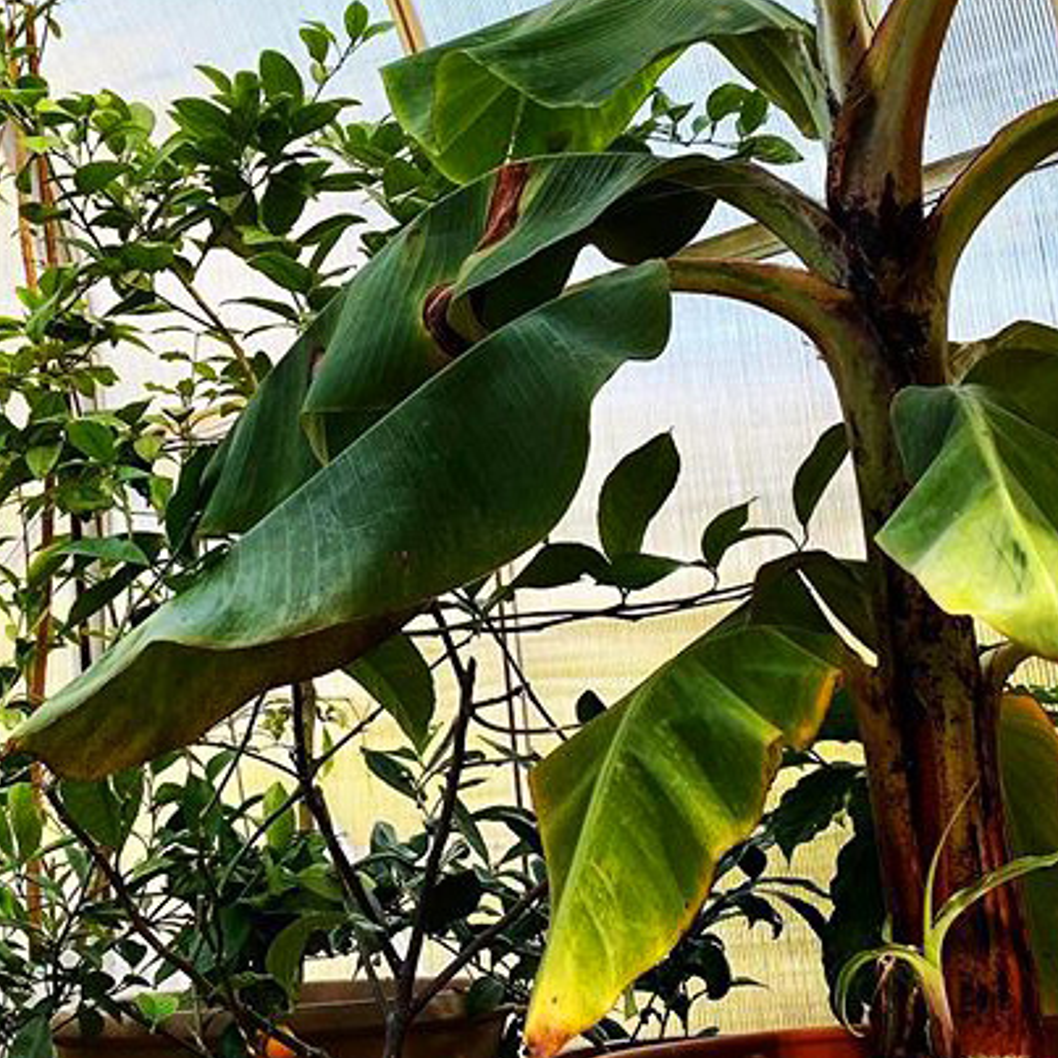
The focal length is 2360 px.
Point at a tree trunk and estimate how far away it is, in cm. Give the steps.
Position in the image: (933, 736)
Opposite edges: (875, 311), (980, 1051)
Span in pixels = sqrt((980 - 875)^2 + (1051 - 311)^2) = 747 px
Actual span ≈ 48.2 cm
Distance from the camera = focal length * actual span / span in pixels = 2360 * 48.2 / 747 = 152.3 cm
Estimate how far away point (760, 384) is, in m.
2.700
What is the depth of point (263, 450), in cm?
173.1
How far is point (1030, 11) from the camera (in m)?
2.453
